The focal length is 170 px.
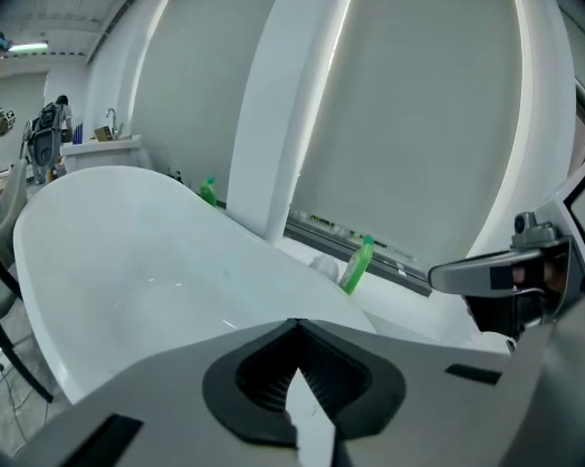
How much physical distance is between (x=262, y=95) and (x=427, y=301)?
1091 mm

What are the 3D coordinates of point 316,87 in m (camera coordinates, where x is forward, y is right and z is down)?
(0.492, 0.084, -0.523)

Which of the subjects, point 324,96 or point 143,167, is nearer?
point 324,96

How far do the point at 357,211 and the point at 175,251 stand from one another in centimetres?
80.1

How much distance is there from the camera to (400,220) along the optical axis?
0.565 m

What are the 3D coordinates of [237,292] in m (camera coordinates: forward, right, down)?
(0.636, -0.222, 0.237)

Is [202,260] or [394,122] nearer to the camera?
[394,122]

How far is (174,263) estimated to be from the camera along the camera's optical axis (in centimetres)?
67.9

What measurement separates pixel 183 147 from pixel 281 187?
749 millimetres

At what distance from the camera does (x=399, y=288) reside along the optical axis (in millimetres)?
709

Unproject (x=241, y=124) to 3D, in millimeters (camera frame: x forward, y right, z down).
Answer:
(514, -175, -378)

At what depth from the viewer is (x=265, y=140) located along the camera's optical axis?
0.506m

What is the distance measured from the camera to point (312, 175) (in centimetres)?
64.5

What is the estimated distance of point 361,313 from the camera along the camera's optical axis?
0.410 metres

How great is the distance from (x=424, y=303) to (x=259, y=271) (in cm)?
76.3

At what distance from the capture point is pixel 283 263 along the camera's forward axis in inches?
20.87

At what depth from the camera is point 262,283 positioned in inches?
22.67

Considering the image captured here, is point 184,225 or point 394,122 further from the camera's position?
point 184,225

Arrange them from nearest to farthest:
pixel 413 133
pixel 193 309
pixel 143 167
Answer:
pixel 413 133 < pixel 193 309 < pixel 143 167

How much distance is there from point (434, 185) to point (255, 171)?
0.633 m

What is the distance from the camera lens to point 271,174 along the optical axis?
1.756 feet

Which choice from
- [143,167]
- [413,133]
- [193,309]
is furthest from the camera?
[143,167]

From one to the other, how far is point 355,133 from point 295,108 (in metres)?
0.231
